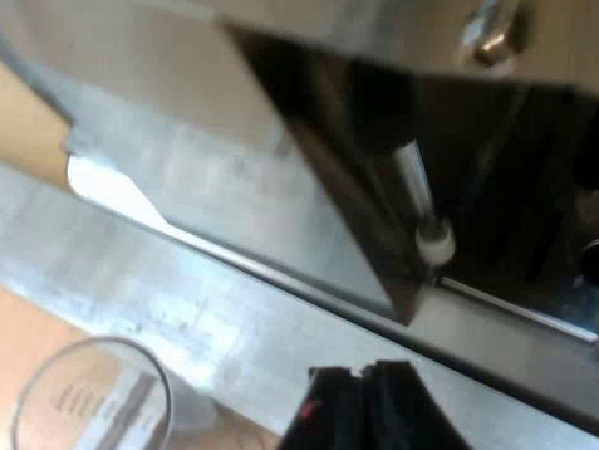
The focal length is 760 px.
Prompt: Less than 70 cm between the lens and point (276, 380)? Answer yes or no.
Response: yes

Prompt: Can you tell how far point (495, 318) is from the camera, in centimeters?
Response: approximately 28.0 cm

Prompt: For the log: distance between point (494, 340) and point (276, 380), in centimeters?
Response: approximately 8.5 cm

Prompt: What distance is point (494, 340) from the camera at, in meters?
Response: approximately 0.278 m

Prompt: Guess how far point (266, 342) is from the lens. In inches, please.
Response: approximately 12.0 in

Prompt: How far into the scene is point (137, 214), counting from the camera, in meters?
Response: approximately 0.380 m

